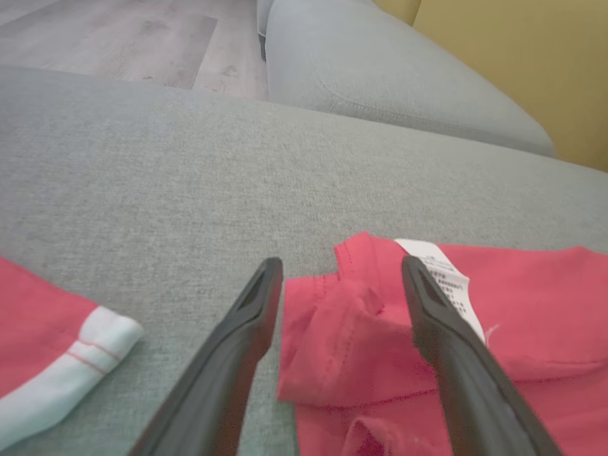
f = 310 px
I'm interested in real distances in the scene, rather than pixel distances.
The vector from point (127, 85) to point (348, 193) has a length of 216 mm.
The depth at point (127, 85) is 280 mm.
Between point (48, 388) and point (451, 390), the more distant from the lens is point (48, 388).
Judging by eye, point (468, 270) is 166 mm from the camera.
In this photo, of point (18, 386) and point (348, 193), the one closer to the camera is point (18, 386).
